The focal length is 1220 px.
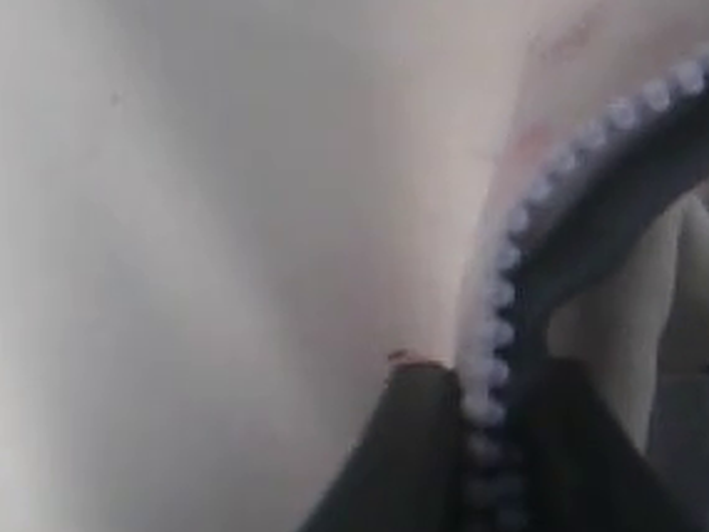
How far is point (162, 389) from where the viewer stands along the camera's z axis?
16.8 centimetres

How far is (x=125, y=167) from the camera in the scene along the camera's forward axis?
0.559 ft

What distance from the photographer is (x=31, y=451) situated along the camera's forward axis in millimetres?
169

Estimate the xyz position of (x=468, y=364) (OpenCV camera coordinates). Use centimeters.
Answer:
(1.0, 0.8, 10.5)

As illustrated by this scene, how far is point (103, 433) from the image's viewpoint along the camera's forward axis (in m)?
0.168

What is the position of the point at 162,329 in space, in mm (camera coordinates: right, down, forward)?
(-25, 8, 168)

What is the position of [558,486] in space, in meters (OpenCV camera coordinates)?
(0.015, 0.016, 0.092)

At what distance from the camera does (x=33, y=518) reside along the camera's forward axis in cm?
17.0

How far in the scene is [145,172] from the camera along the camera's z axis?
6.71 inches

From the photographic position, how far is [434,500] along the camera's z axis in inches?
3.59

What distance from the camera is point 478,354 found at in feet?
0.340

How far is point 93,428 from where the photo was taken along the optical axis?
168 millimetres
